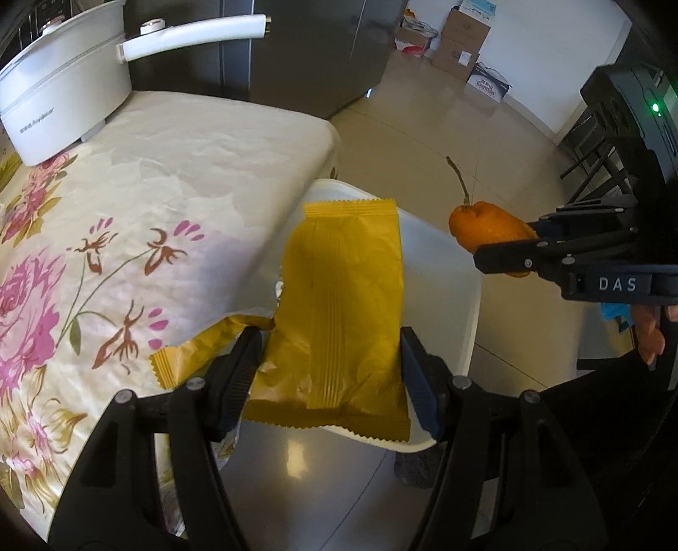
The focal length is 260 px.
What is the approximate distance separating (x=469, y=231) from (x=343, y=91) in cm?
73.5

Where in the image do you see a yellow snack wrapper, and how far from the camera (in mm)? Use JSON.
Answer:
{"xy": [343, 305], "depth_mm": 112}

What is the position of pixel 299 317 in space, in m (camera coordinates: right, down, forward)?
(-0.012, 0.021, 0.107)

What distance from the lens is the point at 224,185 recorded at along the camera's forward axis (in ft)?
0.605

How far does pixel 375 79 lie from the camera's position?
0.838 m

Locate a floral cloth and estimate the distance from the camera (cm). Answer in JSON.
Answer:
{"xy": [140, 203], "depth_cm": 16.5}

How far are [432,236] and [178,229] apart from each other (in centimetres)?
24.3

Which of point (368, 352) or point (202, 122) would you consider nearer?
point (368, 352)

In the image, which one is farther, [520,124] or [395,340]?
[520,124]

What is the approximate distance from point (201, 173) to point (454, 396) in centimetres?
22.2

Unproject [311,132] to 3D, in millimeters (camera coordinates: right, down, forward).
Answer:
(-16, -134, 234)

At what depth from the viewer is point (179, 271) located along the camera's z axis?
146mm

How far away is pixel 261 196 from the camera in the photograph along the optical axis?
185 millimetres

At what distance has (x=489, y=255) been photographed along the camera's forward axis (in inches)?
5.31

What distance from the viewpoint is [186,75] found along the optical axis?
1.165ft

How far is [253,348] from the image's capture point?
9.7 centimetres

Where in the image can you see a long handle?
[198, 40]

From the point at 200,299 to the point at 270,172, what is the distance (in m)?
0.114

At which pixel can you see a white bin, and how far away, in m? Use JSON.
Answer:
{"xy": [440, 271], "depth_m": 0.292}

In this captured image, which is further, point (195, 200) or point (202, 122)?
point (202, 122)

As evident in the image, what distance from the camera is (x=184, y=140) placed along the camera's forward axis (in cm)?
20.6

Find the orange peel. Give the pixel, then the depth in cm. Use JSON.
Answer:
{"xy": [487, 229], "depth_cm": 13.8}
